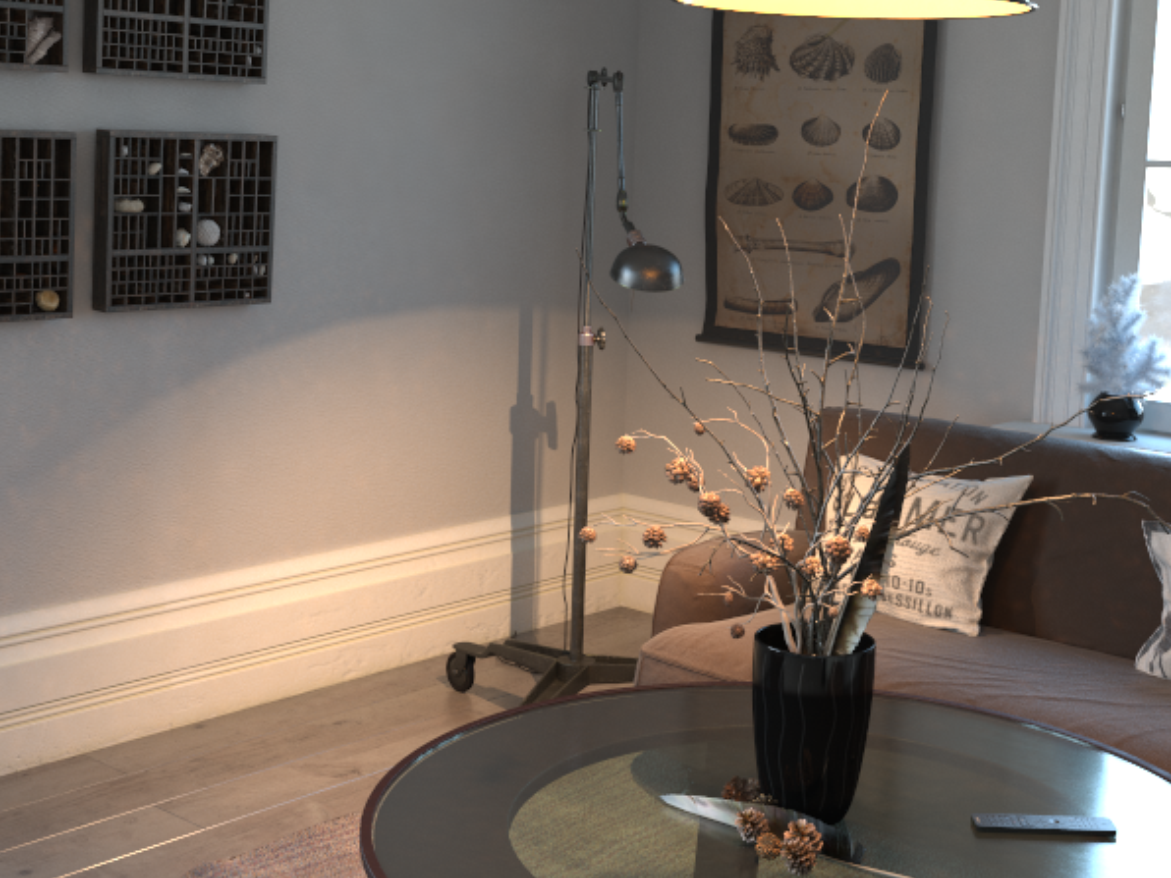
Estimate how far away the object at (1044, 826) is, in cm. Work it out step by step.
Endpoints: (972, 820), (1115, 829)
Physical size ≈ 21.2 cm
Size in pixels = sqrt((1115 - 972)^2 + (829 - 820)^2) = 143 px
Focal length ≈ 1740 px
Depth = focal length * physical size / size in pixels = 1740 * 21.2 / 143 = 258.0 cm
